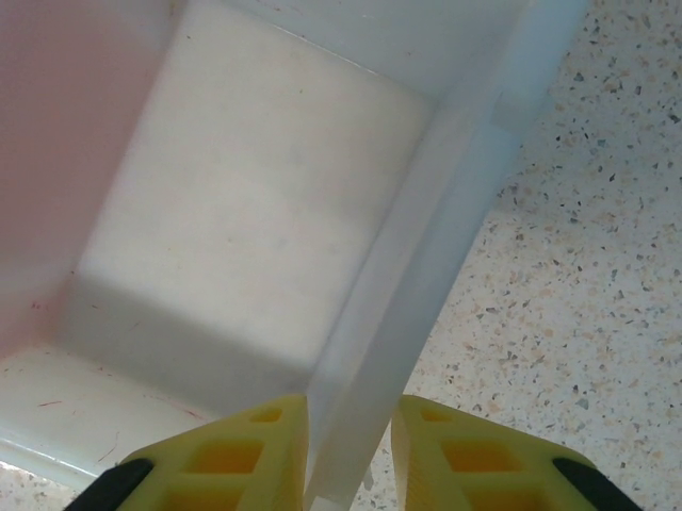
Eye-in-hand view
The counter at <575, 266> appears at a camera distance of 0.163 m.
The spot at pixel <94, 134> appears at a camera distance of 0.144 m.
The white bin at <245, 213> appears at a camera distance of 0.159 m.
